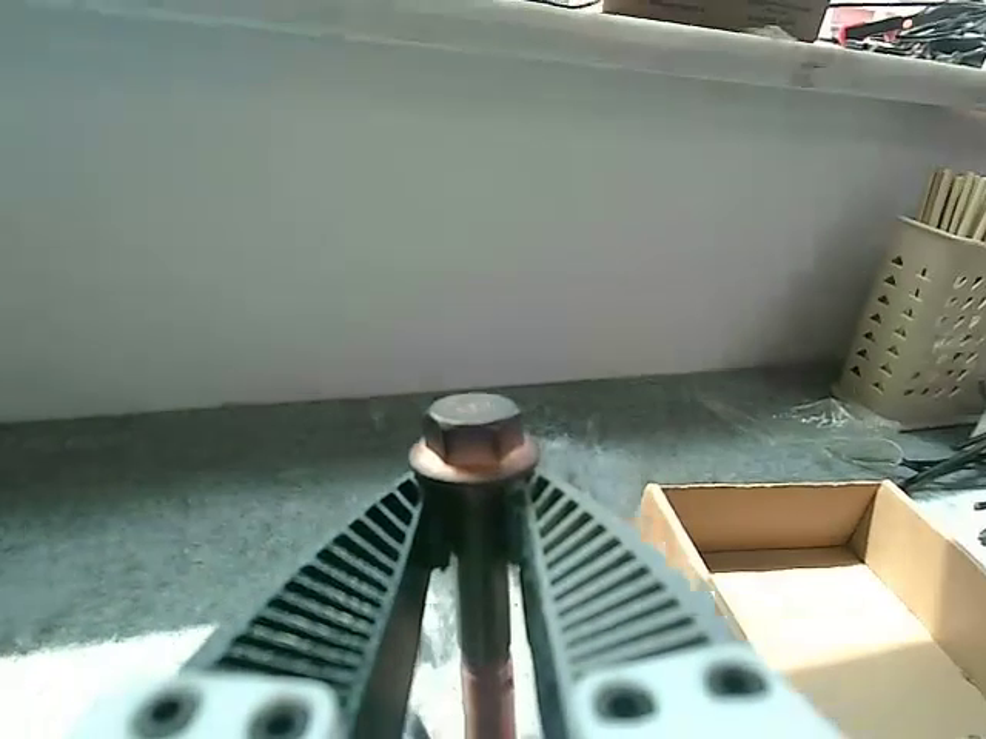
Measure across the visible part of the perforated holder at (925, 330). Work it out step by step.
True size: about 15.1 cm
Opposite edges: (898, 422), (967, 239)
Size in pixels = sqrt((967 - 898)^2 + (422 - 239)^2) = 196 px
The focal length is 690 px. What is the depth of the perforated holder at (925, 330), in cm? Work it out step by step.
Depth = focal length * true size / size in pixels = 690 * 15.1 / 196 = 53.2 cm
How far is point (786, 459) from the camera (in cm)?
50.3
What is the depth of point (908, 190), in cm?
59.8
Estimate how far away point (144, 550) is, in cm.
35.3
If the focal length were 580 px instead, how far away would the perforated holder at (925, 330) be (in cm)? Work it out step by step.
Depth = focal length * true size / size in pixels = 580 * 15.1 / 196 = 44.7 cm
